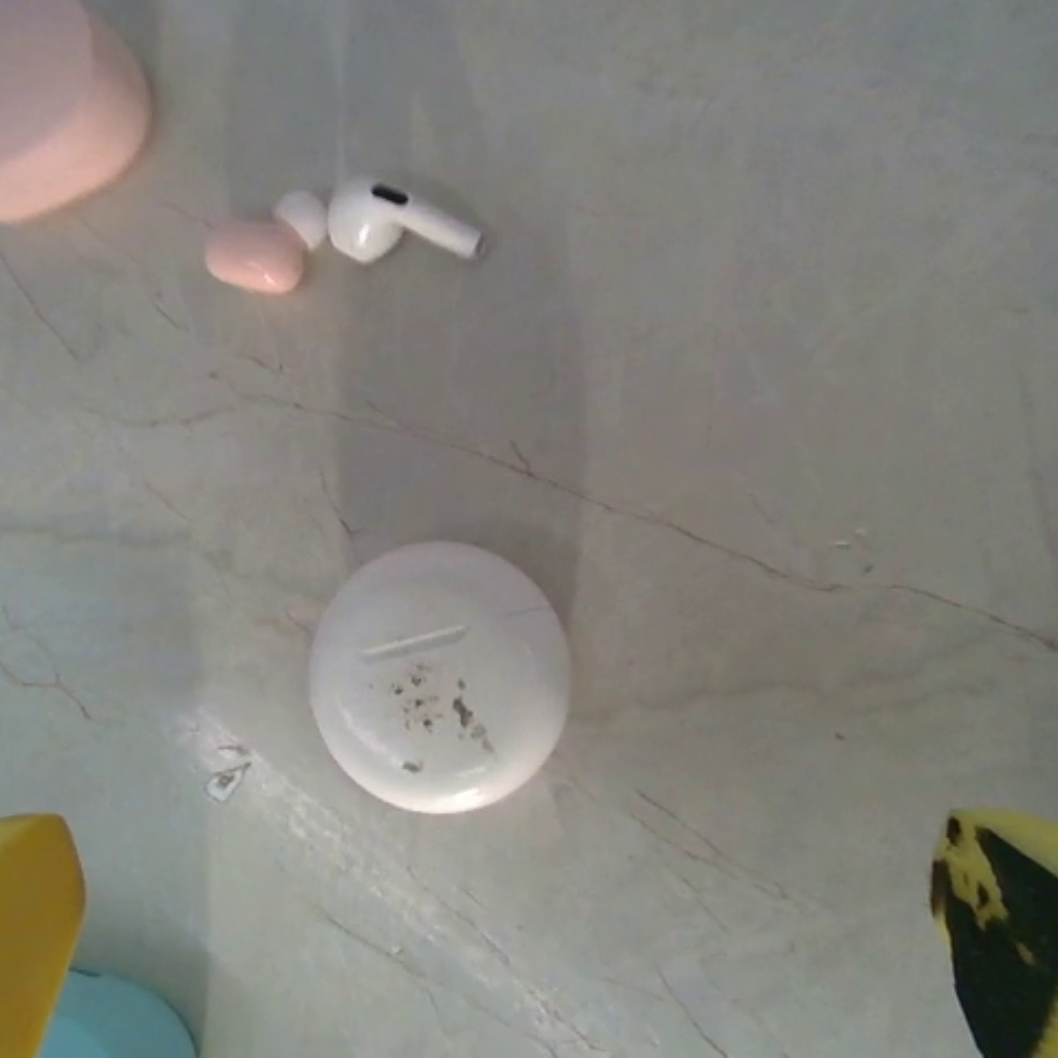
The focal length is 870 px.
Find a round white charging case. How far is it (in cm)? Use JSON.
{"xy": [439, 677], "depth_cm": 15.5}
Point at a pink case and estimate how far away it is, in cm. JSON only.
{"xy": [12, 106], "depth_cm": 18.4}
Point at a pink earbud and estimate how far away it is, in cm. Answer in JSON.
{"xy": [254, 258], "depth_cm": 18.0}
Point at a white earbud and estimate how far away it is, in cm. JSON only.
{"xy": [395, 221], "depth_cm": 17.3}
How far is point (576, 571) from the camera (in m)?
0.168
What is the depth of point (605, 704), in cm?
16.4
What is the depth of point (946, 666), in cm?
14.9
